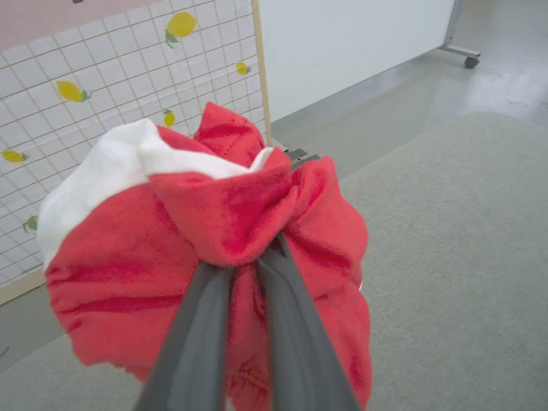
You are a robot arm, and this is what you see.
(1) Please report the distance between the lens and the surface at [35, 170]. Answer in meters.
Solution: 0.588 meters.
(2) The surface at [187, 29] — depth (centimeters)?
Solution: 60.9 centimeters.
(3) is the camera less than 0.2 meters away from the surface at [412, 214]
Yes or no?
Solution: No.
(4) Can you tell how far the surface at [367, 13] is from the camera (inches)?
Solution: 43.6 inches.
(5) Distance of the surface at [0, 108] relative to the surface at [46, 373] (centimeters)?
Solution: 50.4 centimeters.
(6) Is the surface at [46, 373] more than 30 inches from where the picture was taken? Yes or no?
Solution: No.
